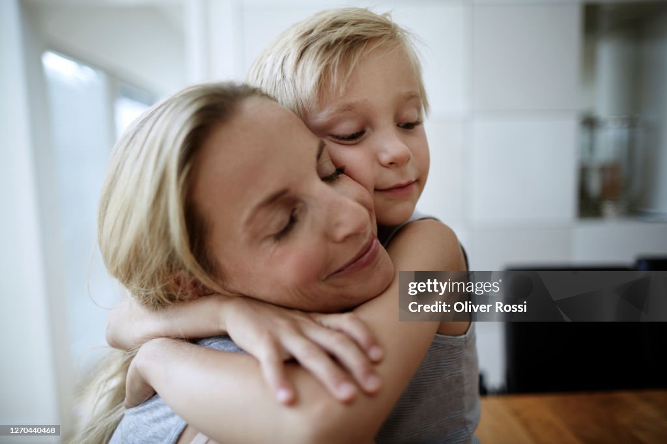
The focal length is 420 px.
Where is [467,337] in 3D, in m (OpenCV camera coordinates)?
(0.15, 0.13, 0.47)

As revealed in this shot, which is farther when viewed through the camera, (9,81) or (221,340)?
(9,81)

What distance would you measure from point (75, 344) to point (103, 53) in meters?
1.34

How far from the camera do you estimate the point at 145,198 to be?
0.33 m

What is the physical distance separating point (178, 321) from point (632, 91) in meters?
1.64

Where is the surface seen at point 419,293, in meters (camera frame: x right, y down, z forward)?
(0.08, 0.06, 0.37)

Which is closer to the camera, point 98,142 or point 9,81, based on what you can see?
point 9,81

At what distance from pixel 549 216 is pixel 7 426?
5.33 feet

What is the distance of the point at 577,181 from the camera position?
1532 mm

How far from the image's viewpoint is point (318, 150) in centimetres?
37

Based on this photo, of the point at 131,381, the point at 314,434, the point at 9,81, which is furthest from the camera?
the point at 9,81

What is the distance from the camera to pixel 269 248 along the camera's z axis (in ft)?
1.11

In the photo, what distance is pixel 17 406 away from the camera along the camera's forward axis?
1.42m

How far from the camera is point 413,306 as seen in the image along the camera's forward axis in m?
0.36

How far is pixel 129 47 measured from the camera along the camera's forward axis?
2244 millimetres

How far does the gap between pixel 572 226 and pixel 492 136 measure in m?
0.46

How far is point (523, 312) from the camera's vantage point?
1.59 ft

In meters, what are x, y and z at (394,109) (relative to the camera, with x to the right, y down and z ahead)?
(0.06, -0.12, 0.43)

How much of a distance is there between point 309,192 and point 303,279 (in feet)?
0.23

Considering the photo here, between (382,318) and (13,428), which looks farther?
(13,428)

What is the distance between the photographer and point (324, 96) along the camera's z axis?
1.40 feet

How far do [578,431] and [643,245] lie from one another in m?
1.26

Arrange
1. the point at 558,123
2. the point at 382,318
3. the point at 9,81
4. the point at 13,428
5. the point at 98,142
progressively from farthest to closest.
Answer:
the point at 98,142 → the point at 558,123 → the point at 9,81 → the point at 13,428 → the point at 382,318
